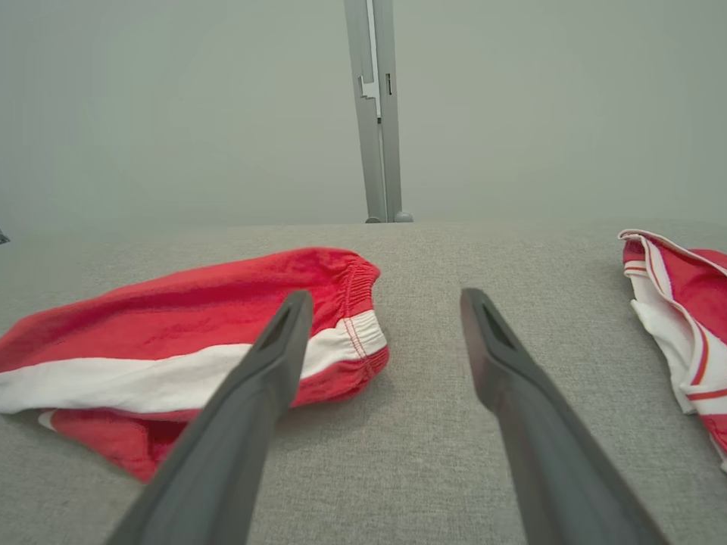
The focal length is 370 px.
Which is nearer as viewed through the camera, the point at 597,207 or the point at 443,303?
the point at 443,303

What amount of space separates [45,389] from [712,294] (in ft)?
1.442

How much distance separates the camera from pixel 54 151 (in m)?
0.733

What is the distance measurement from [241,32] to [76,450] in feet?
1.958

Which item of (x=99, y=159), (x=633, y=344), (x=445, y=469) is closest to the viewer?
(x=445, y=469)

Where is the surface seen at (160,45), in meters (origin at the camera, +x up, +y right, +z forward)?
(0.372, -0.331, 0.603)

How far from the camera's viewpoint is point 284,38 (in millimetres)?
571

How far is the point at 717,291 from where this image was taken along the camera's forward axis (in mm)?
250

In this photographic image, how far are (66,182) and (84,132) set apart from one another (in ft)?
0.426

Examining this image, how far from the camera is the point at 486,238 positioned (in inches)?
15.16

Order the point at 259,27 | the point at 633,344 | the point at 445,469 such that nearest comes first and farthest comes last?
the point at 445,469 → the point at 633,344 → the point at 259,27

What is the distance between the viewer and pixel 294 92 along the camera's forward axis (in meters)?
0.610

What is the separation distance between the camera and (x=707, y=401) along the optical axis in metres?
0.185

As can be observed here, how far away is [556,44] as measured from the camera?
1.714 ft

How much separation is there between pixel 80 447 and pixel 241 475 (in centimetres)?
22.9

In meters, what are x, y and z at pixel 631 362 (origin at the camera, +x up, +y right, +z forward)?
(-0.057, 0.171, 0.231)

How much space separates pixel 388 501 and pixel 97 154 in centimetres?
82.8

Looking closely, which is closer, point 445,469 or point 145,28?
point 445,469

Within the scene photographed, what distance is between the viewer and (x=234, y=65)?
602 millimetres

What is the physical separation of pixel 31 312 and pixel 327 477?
33.7 cm

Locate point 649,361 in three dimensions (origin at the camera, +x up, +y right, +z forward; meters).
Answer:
(-0.057, 0.182, 0.230)

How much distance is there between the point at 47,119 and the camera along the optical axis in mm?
701

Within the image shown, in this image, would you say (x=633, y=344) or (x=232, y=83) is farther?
(x=232, y=83)
